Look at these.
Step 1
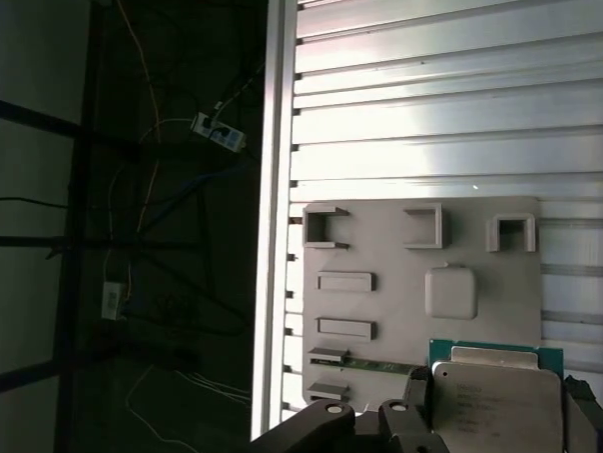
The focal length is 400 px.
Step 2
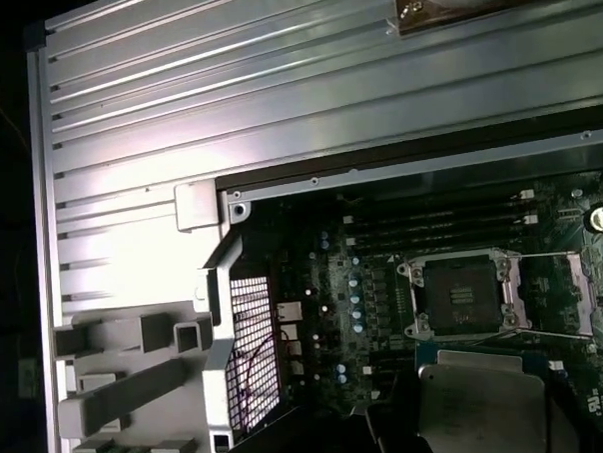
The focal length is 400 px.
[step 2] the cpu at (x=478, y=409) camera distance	0.11 m
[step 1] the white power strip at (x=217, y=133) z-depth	1.26 m
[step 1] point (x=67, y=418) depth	1.36 m
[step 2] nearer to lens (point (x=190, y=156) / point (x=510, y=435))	point (x=510, y=435)
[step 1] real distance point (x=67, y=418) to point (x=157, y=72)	1.24 m
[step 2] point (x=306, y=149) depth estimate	0.39 m
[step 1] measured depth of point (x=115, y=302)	1.39 m
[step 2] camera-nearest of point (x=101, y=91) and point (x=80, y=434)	point (x=80, y=434)
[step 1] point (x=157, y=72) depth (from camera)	1.37 m
